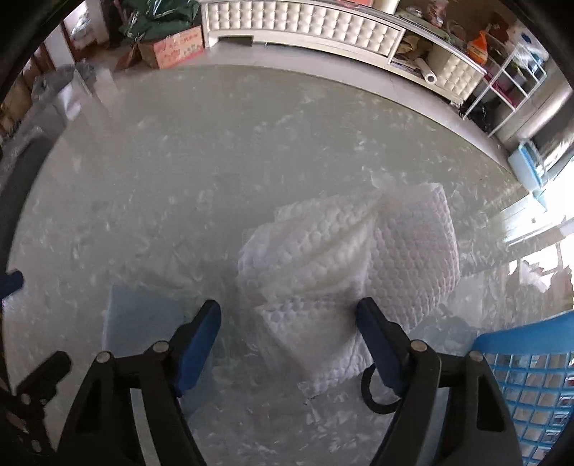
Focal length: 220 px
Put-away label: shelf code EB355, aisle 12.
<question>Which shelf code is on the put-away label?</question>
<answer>The shelf code is EB355.</answer>
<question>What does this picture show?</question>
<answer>A gripper with blue-tipped fingers is over a grey tabletop where a crumpled white textured cloth lies, with a blue basket at the right edge and household clutter in the background.</answer>
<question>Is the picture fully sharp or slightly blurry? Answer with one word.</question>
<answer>Blurry</answer>
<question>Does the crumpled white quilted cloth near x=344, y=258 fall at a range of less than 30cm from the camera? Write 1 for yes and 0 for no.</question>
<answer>1</answer>
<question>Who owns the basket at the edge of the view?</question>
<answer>I can't tell from the photo who owns it.</answer>
